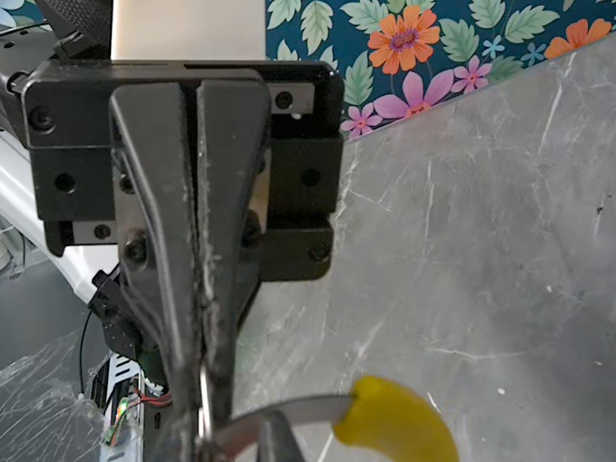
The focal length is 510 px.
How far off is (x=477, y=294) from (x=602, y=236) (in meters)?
0.123

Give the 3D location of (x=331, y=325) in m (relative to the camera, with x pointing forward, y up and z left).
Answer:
(0.530, -0.082, -0.018)

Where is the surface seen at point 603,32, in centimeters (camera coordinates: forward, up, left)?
(81.1, 28.5, -43.2)

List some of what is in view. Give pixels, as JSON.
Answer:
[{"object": "yellow sleeve", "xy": [405, 445]}]

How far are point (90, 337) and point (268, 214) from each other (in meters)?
0.488

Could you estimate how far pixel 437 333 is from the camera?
496 millimetres

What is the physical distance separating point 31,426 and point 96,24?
47.1 centimetres

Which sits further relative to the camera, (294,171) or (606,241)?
(606,241)

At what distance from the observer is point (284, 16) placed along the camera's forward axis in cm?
67.2

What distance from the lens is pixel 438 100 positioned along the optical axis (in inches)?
31.80

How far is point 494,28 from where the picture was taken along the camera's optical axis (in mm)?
762

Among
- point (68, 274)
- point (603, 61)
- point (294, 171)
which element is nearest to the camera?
point (294, 171)

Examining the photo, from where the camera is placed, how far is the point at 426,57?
30.02 inches

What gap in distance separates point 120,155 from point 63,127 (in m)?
0.023

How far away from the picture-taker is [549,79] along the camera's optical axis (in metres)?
0.700

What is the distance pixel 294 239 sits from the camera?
17.9cm

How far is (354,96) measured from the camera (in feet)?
2.526

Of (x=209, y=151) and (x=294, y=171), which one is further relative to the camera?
(x=294, y=171)
